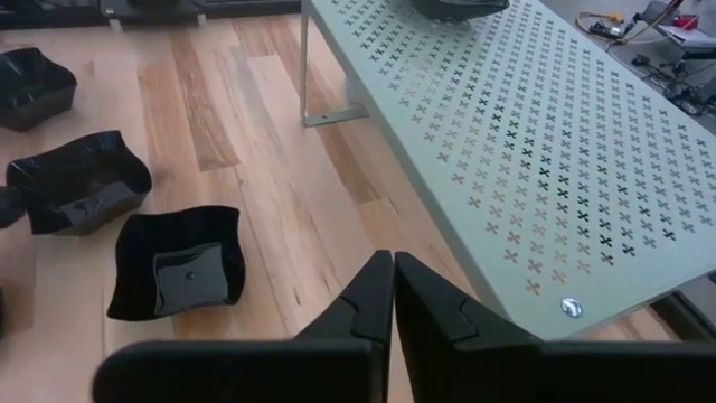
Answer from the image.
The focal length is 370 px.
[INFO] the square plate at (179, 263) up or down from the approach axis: Down
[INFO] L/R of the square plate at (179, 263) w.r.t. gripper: Left
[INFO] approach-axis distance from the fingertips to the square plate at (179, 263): 0.165 meters
